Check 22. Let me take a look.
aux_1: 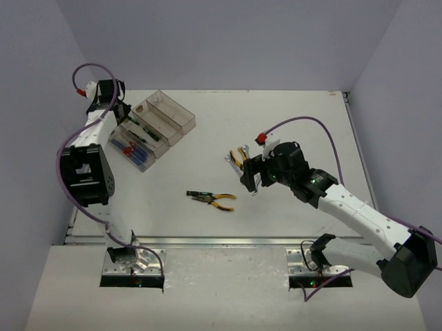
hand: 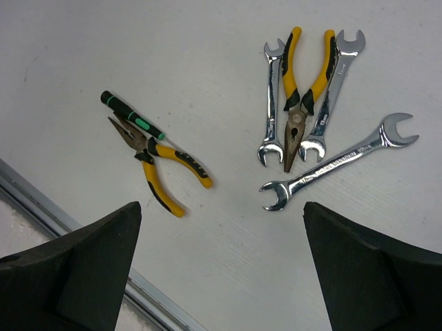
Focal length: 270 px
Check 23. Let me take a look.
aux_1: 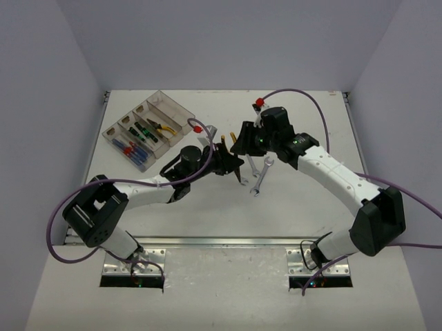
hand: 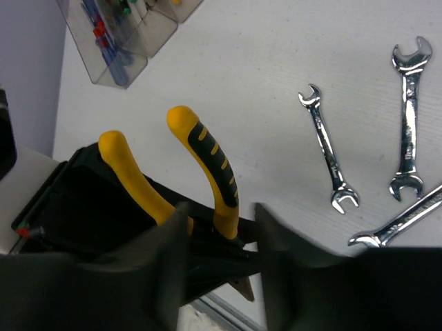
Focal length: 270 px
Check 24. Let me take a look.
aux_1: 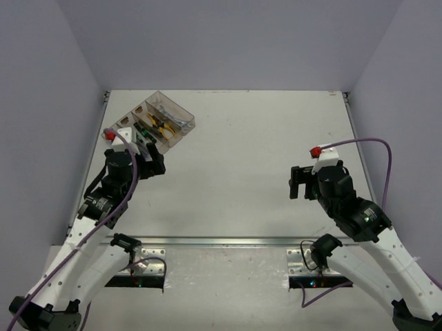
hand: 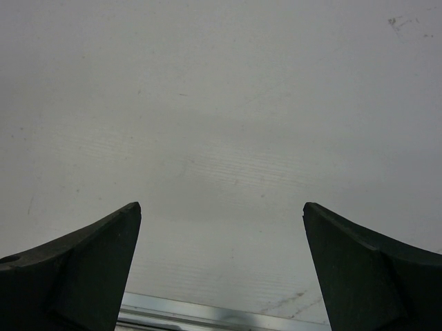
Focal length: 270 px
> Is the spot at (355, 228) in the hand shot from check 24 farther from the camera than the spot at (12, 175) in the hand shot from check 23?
no
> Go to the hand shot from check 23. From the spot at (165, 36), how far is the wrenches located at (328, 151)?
29.0cm
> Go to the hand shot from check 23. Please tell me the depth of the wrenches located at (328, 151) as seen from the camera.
30.5cm
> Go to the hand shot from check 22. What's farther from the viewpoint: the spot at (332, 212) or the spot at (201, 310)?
the spot at (201, 310)
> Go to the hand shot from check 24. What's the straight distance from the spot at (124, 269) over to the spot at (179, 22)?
38.7cm
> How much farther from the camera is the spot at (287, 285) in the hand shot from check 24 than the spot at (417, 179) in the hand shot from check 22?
6.4cm
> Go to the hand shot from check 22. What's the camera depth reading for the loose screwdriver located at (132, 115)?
33.6cm
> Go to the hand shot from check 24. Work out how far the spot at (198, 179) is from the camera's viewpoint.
36.3cm
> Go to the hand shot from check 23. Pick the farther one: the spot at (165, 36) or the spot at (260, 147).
the spot at (165, 36)
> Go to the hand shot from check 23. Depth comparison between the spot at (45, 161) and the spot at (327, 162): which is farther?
the spot at (327, 162)
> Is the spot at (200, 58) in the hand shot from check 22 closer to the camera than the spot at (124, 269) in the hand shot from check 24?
no
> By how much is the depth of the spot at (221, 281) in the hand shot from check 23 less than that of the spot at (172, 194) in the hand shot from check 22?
15.7cm
